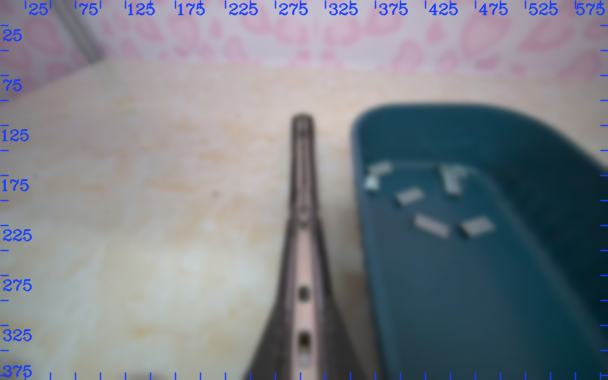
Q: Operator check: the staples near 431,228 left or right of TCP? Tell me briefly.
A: Right, no doubt.
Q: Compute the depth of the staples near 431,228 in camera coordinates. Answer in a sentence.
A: I'd say 18.4 centimetres.
